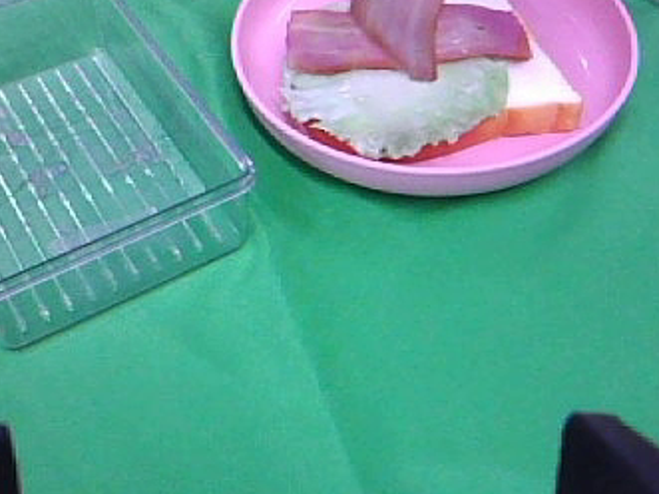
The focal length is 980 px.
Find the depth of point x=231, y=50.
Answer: The depth is 51 cm.
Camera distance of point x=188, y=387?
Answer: Close to 41 cm.
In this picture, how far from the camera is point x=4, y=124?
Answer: About 52 cm from the camera.
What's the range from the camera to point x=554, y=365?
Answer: Looks like 42 cm.
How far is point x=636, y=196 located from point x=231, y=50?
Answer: Around 22 cm.
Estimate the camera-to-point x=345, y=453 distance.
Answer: 39 cm from the camera.
